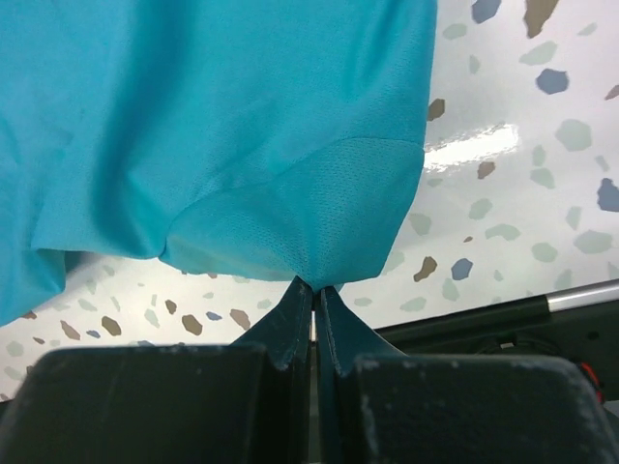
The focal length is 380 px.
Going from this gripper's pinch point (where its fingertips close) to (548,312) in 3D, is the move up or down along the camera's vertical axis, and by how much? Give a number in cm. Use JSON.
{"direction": "down", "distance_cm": 3.0}

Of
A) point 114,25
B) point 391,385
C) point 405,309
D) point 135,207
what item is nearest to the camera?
point 391,385

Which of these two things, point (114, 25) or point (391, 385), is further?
point (114, 25)

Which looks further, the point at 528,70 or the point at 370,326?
the point at 370,326

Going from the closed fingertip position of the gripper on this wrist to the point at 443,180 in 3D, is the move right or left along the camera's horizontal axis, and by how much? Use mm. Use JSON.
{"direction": "right", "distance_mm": 75}

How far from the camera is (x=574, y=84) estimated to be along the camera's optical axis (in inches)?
7.57

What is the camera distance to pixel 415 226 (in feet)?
0.766

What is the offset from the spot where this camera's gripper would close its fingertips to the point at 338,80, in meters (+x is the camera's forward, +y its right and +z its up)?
(0.041, 0.012, 0.097)

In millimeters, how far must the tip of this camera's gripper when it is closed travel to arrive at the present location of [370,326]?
130

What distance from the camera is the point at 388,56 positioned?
18.1cm

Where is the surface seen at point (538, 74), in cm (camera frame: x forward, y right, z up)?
(19.3, 11.3, 8.4)

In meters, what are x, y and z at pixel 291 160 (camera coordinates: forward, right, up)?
(0.200, -0.014, 0.040)

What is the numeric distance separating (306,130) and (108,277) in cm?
19.4

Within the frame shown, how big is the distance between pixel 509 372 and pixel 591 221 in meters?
0.233

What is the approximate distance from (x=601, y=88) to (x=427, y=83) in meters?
0.090

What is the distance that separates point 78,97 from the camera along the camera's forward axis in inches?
7.87

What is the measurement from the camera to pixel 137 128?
0.205 m

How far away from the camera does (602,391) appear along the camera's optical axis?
9.82 inches

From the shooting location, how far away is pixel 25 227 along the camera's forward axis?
0.226 m

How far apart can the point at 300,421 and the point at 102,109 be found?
0.197 m

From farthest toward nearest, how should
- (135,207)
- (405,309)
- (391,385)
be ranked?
(405,309), (135,207), (391,385)

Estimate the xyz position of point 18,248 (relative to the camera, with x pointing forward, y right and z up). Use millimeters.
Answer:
(233, -185, -7)

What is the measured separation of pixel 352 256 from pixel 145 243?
0.431 ft

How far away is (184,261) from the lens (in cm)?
23.0

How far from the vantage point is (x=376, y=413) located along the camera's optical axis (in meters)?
0.030

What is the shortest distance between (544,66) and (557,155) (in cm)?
4.7
